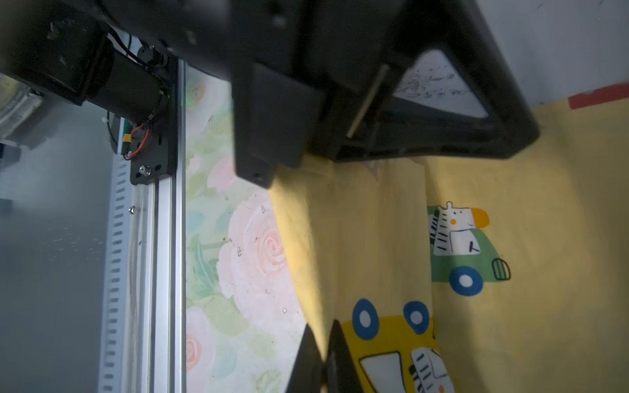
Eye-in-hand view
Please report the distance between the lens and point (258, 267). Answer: ~21.0 cm
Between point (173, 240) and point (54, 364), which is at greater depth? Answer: point (54, 364)
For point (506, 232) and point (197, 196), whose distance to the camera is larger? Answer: point (197, 196)
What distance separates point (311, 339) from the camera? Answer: ~7.9 cm
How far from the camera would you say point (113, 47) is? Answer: ~22.3 cm
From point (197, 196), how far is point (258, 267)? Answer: ~11.4 cm
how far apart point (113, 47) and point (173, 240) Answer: ~19.4 cm
